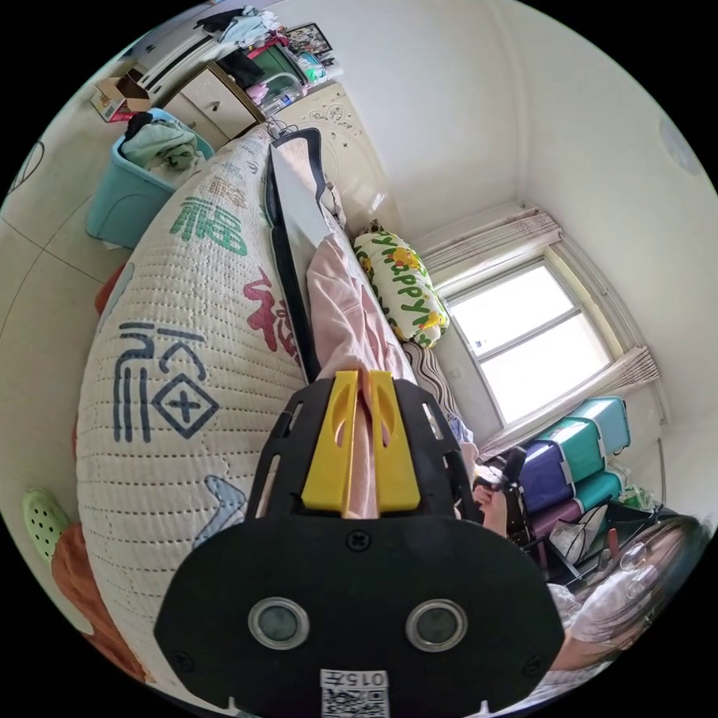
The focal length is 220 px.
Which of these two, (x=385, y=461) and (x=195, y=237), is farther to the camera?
(x=195, y=237)

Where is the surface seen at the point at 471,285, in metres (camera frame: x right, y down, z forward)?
(1.224, -0.813, 2.170)

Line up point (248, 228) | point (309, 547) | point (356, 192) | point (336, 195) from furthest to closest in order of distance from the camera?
point (356, 192)
point (336, 195)
point (248, 228)
point (309, 547)

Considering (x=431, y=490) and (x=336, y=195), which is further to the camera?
(x=336, y=195)

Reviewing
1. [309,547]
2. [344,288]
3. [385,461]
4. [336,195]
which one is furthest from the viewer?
[336,195]

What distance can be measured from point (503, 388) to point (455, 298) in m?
1.066

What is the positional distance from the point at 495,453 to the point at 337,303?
160.7 cm

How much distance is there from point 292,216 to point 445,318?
152.6 cm

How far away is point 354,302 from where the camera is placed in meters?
0.335

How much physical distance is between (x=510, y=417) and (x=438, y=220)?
2254 mm

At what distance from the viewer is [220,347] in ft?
0.448

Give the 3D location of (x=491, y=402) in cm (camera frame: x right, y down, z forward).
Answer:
(114.3, 37.2, 169.3)

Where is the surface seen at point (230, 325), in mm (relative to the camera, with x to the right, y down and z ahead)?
(-100, -26, 156)

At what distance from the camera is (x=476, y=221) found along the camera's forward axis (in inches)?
82.20

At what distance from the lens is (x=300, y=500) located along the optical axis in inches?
2.42

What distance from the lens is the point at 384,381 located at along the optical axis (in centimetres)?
11.3

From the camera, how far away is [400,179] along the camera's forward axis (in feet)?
5.570

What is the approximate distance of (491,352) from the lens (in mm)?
1932

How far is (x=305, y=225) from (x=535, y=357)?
2256 mm

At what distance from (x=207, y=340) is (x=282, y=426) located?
0.092 meters

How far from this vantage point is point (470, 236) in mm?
2033

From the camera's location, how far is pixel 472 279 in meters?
2.096

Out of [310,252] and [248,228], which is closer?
[248,228]
